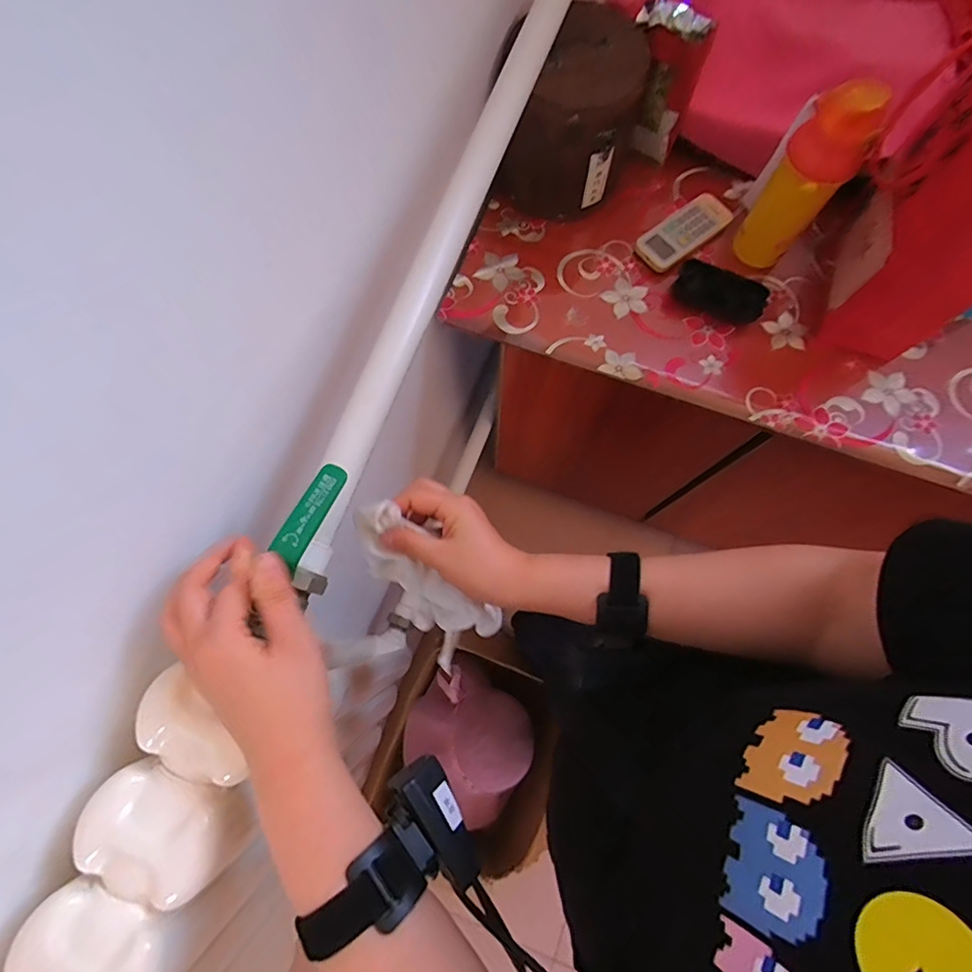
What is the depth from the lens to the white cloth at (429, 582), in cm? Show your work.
Edge pixels: (362, 509), (489, 636)
Actual size across the view ~ 14.6 cm
Apparent size = sqrt((489 - 362)**2 + (636 - 509)**2) = 180 px
Focal length ~ 510 px
Depth = focal length * actual size / apparent size = 510 * 14.6 / 180 = 41.4 cm
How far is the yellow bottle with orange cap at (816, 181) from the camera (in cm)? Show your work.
Edge pixels: (880, 82), (741, 264)
Actual size across the view ~ 25.4 cm
Apparent size = sqrt((880 - 741)**2 + (264 - 82)**2) = 229 px
Depth = focal length * actual size / apparent size = 510 * 25.4 / 229 = 56.6 cm
